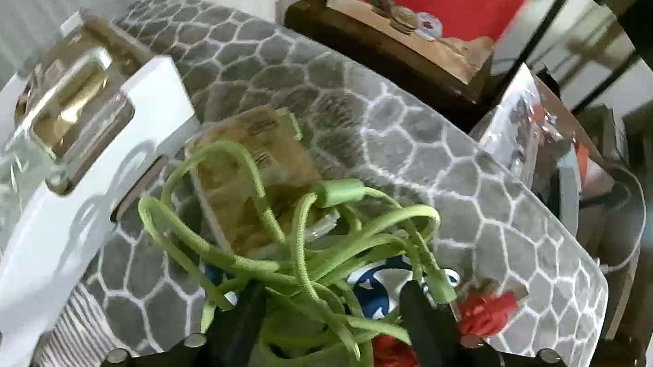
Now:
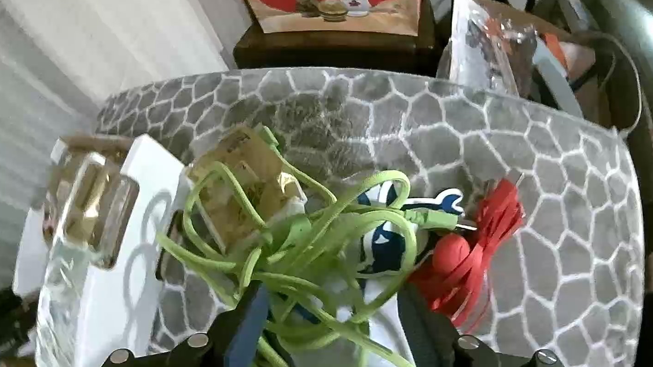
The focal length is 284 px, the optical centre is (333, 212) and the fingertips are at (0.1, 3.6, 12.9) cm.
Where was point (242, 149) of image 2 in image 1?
[268, 138]
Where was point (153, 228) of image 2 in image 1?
[129, 169]
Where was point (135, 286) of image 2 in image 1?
[86, 221]
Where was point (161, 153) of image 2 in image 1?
[176, 88]
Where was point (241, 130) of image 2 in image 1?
[270, 113]
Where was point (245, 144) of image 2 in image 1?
[272, 132]
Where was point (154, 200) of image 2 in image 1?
[146, 144]
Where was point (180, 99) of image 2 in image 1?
[220, 32]
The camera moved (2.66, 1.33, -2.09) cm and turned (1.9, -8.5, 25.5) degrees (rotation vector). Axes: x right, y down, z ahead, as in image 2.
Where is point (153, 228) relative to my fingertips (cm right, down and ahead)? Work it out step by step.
Same point in image 1: (129, 169)
Lens distortion: too large to triangulate
Estimated depth ≈ 15.3 cm
Right of the camera ≈ -11.3 cm
Down from the camera ≈ 1.0 cm
Offset = (right, down, depth) − fingertips = (-11.3, 1.0, 15.3) − (0.1, 3.6, 12.9) = (-11.4, -2.6, 2.4) cm
Between the fingers? no
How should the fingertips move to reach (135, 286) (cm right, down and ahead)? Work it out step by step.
Same point in image 1: (86, 221)
Lens distortion: too large to triangulate
Estimated depth ≈ 14.1 cm
Right of the camera ≈ -12.3 cm
Down from the camera ≈ 4.6 cm
Offset = (right, down, depth) − fingertips = (-12.3, 4.6, 14.1) − (0.1, 3.6, 12.9) = (-12.4, 1.0, 1.2) cm
Between the fingers? no
